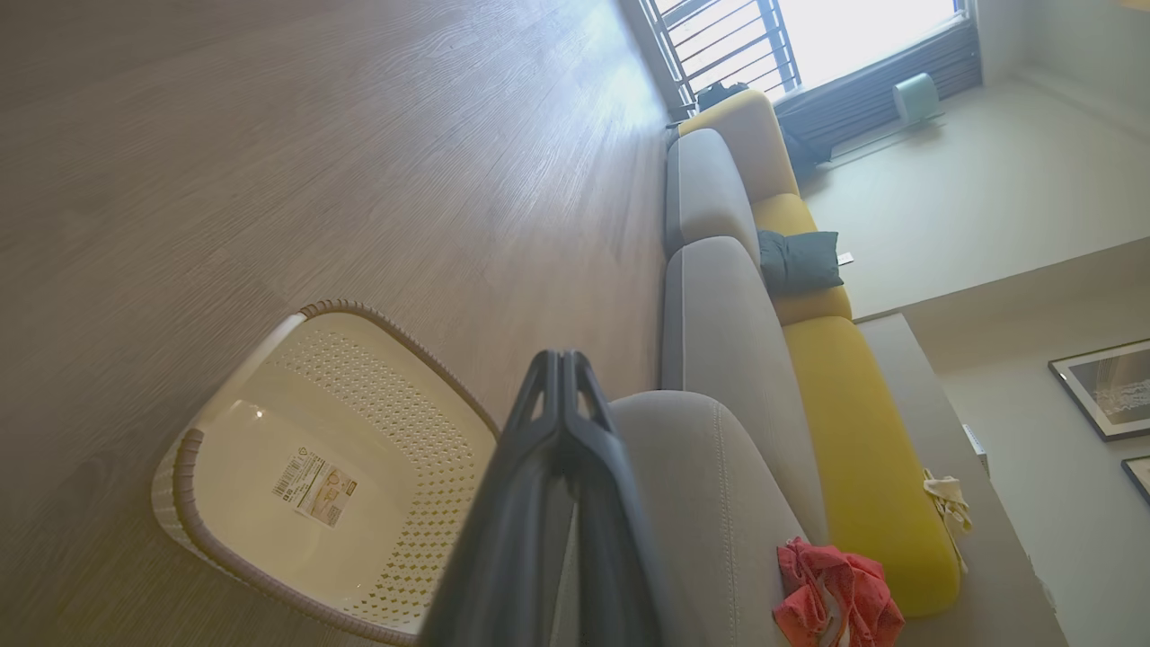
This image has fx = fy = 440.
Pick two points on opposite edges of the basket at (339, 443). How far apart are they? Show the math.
True size ≈ 23.6 cm
Edge pixels: (267, 595), (396, 327)
Size in pixels = √((396 - 267)² + (595 - 327)²) = 297 px
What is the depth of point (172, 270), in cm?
42.4
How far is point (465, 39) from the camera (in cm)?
105.2
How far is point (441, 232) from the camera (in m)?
0.779
